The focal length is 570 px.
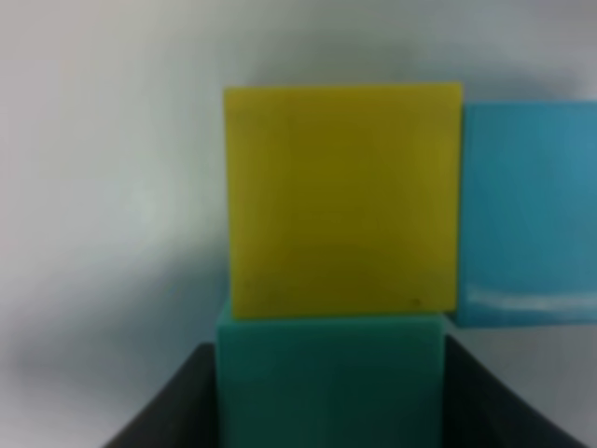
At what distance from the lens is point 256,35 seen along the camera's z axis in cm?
13.3

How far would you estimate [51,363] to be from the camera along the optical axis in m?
0.14

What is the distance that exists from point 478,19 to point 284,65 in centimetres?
4.7

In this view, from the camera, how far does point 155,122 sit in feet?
0.44

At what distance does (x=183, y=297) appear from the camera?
5.49 inches

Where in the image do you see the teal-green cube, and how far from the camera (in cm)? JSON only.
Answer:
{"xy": [331, 374], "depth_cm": 11.0}

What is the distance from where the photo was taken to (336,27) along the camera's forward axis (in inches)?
5.26

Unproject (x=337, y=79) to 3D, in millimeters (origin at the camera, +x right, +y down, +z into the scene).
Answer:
(9, -35, 136)

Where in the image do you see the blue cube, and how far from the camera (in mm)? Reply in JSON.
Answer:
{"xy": [527, 210], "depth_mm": 107}

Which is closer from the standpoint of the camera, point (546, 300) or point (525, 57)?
point (546, 300)

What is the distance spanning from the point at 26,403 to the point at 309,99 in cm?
10.4

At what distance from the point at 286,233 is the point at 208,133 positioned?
0.04 m

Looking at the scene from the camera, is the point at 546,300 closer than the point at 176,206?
Yes

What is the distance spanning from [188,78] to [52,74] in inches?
1.21

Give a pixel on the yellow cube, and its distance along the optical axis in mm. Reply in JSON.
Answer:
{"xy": [340, 196], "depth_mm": 104}

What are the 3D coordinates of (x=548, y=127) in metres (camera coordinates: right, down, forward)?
(0.045, -0.018, 0.105)

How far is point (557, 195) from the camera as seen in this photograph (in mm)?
106

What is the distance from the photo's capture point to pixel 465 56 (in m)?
0.14

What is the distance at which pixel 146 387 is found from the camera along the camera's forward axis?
141mm
